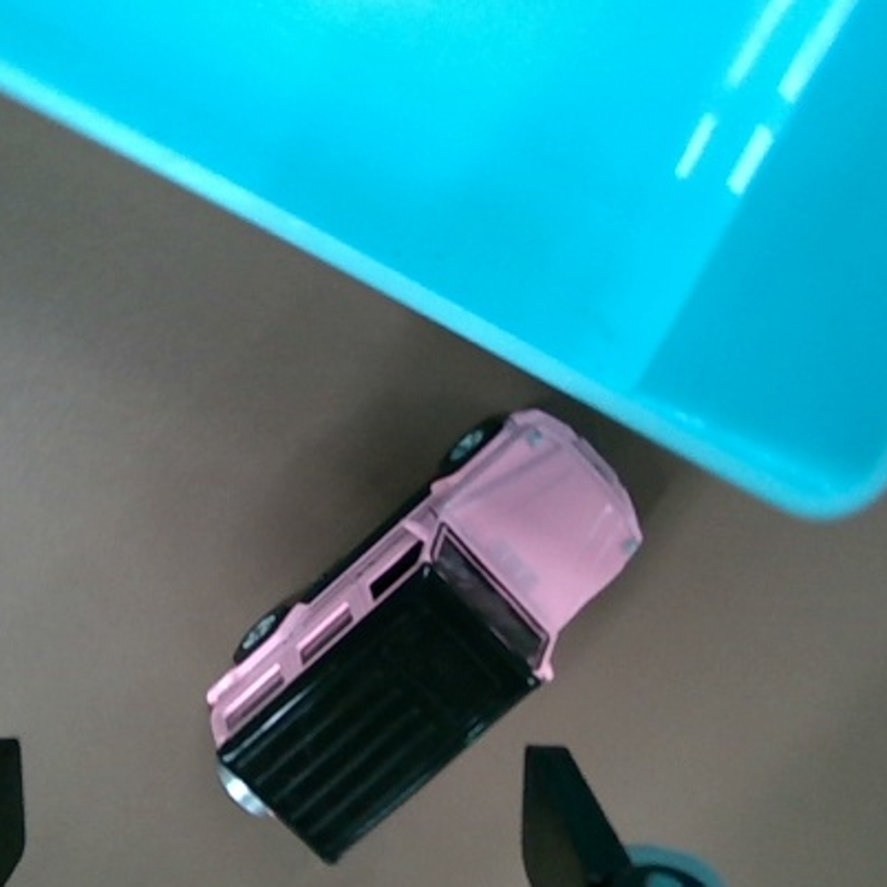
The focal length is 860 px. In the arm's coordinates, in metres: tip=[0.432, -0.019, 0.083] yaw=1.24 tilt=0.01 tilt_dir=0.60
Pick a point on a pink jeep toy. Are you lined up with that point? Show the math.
Pink jeep toy: at (367, 680)
Where the gripper would land: (290, 655)
Offset right in the picture ≈ 0.019 m
Offset up in the picture ≈ -0.004 m
Picture right, in the arm's axes = (cos(yaw), sin(yaw)) = (cos(1.24), sin(1.24)) = (0.325, 0.946)
Picture up, in the arm's axes = (-sin(yaw), cos(yaw)) = (-0.946, 0.325)
Move = offset right * picture right + offset up * picture up = 0.019 * (0.325, 0.946) + (-0.004) * (-0.946, 0.325) = (0.010, 0.017) m
Goal = tip + move = (0.432, -0.019) + (0.010, 0.017) = (0.442, -0.002) m
Distance to move = sqrt(0.010^2 + 0.017^2) = 0.01972 m
Lined up (within 0.02 m)? 0.01972 < 0.02, so yes
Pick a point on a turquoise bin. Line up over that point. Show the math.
Turquoise bin: at (707, 166)
Where the gripper would land: (290, 655)
Offset right in the picture ≈ 0.117 m
Offset up in the picture ≈ 0.129 m
Picture right, in the arm's axes = (cos(yaw), sin(yaw)) = (cos(1.24), sin(1.24)) = (0.325, 0.946)
Picture up, in the arm's axes = (-sin(yaw), cos(yaw)) = (-0.946, 0.325)
Move = offset right * picture right + offset up * picture up = 0.117 * (0.325, 0.946) + 0.129 * (-0.946, 0.325) = (-0.084, 0.153) m
Goal = tip + move = (0.432, -0.019) + (-0.084, 0.153) = (0.348, 0.134) m
Distance to move = sqrt((-0.084)^2 + 0.153^2) = 0.175 m
Lined up before the move (within 0.02 m)? 0.175 >= 0.02, so no
